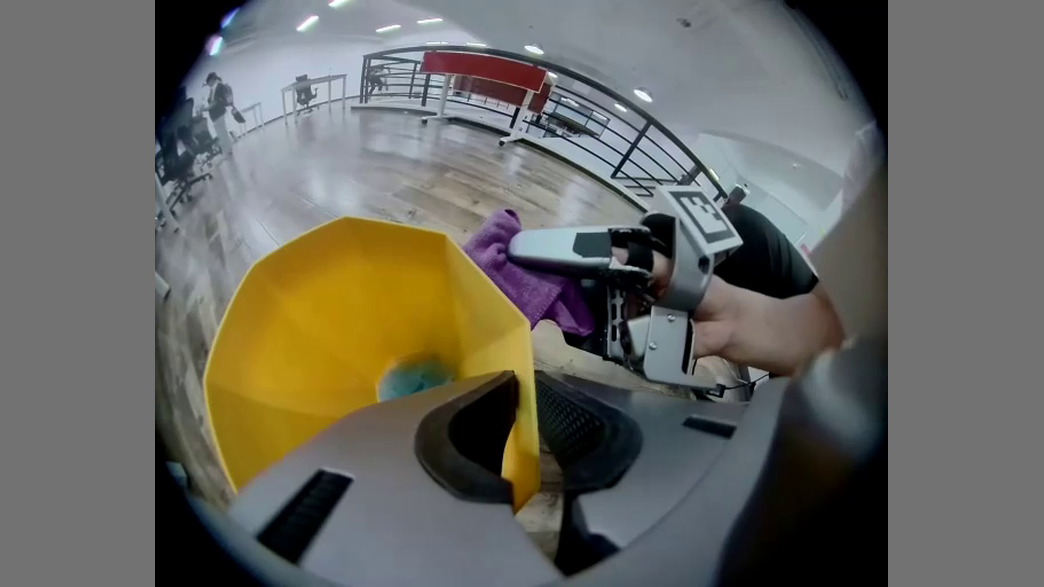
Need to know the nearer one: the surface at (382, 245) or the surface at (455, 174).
The surface at (382, 245), it seems.

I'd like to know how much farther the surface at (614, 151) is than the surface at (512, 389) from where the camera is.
Something like 156.5 centimeters.

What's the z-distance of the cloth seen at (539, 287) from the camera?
About 13.5 centimeters.

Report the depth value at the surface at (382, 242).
Close to 13.7 centimeters.

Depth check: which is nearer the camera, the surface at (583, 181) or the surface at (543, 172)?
The surface at (543, 172) is the nearer one.

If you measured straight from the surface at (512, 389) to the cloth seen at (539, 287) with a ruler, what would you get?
7.6 centimeters or so.

